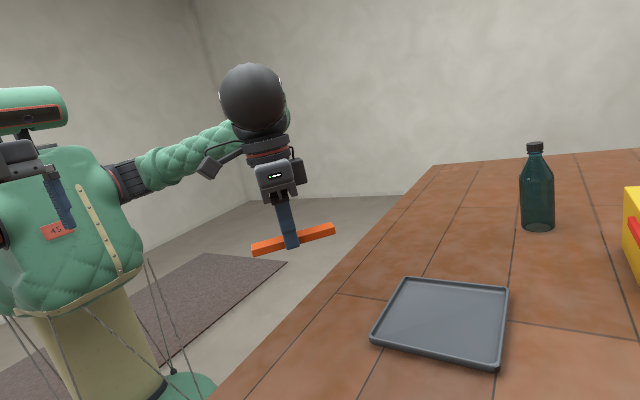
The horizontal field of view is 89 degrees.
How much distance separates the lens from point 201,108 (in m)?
4.615

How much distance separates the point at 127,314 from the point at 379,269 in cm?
108.4

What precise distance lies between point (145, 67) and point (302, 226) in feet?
9.017

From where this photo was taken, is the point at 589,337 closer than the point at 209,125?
Yes

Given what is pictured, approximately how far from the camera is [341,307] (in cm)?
57.3

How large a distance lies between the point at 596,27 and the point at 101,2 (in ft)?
15.577

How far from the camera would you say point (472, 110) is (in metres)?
3.161

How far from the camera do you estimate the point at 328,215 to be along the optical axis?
3.737 m

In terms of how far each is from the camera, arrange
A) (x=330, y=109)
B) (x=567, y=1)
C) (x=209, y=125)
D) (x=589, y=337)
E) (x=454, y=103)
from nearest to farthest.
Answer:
1. (x=589, y=337)
2. (x=567, y=1)
3. (x=454, y=103)
4. (x=330, y=109)
5. (x=209, y=125)

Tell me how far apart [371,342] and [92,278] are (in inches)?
34.50

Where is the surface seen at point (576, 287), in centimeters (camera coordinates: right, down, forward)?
(38.7, 13.2, 49.1)

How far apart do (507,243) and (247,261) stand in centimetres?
256.8

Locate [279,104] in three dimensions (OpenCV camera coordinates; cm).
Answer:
(-5.3, -12.5, 42.5)

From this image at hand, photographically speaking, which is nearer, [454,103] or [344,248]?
[344,248]

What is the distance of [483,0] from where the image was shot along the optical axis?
282.2cm

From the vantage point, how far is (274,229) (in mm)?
3686

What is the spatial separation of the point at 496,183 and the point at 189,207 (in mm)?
4129

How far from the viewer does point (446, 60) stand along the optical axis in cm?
313.0

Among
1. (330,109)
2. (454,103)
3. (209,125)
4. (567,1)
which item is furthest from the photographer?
(209,125)

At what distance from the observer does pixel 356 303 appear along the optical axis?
0.574 meters

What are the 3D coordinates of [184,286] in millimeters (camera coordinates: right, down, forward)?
(-1144, 730, 2749)

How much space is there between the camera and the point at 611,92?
8.523ft

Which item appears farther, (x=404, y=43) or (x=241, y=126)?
(x=404, y=43)
